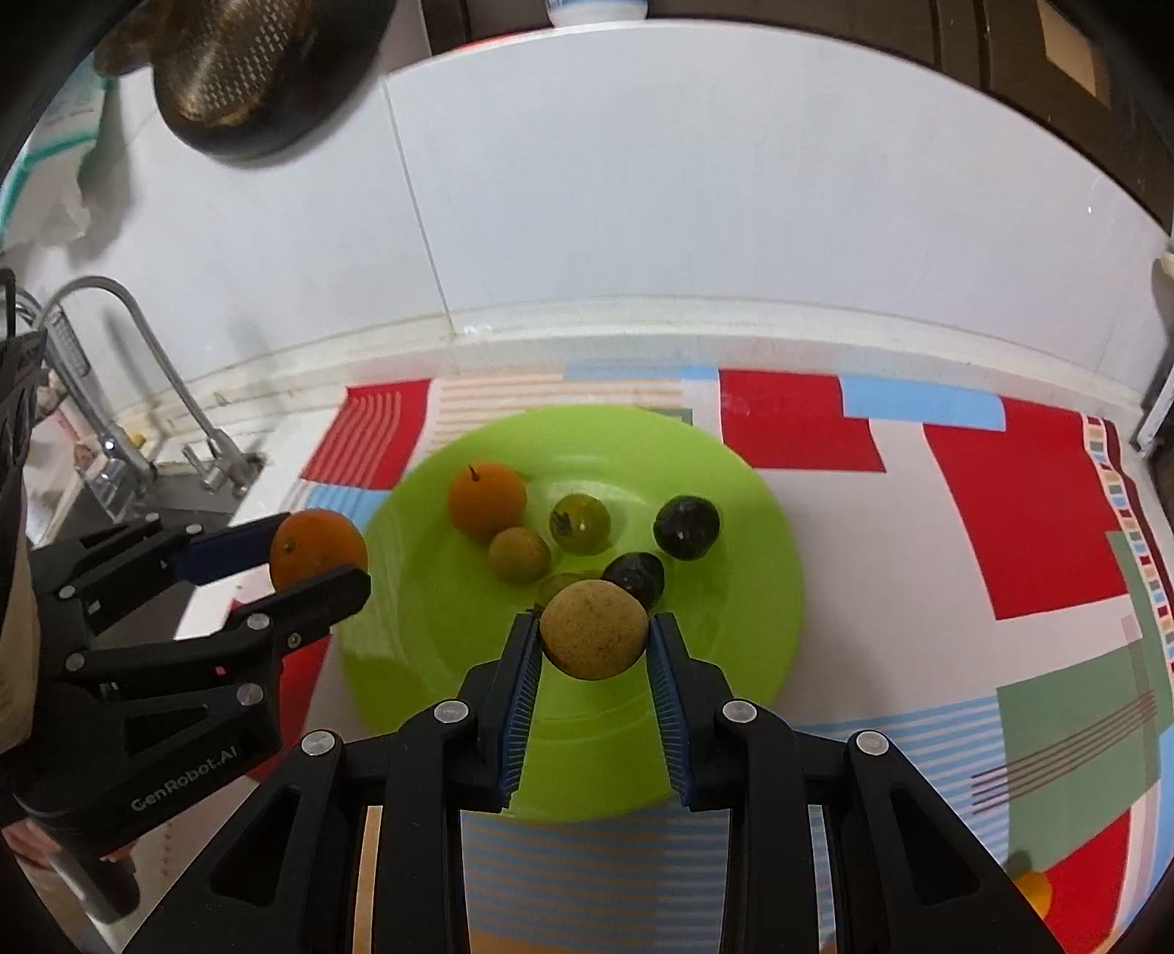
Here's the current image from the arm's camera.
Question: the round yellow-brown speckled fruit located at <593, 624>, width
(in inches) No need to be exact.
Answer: 1 in

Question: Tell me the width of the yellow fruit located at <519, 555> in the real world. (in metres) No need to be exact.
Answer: 0.03 m

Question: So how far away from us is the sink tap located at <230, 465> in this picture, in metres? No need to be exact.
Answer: 0.30 m

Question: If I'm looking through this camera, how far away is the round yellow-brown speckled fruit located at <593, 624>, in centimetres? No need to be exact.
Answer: 10 cm

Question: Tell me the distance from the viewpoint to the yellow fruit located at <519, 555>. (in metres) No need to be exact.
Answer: 0.20 m

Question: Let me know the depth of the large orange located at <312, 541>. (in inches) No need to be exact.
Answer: 5 in

